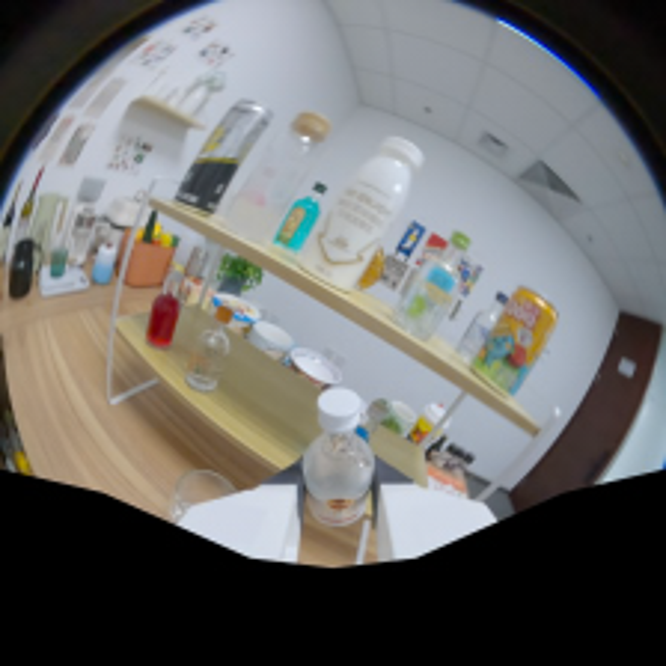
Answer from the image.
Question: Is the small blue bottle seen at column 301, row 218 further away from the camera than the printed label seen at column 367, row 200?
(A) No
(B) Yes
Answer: B

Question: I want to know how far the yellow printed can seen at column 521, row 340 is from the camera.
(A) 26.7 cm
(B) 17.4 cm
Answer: B

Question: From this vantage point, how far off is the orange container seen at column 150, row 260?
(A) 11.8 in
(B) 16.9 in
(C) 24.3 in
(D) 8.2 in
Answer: C

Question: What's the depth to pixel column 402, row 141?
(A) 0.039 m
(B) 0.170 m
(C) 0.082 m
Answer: B

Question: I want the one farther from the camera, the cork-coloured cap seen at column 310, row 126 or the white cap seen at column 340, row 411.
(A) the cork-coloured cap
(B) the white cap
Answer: A

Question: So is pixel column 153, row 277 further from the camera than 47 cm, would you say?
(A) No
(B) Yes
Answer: B

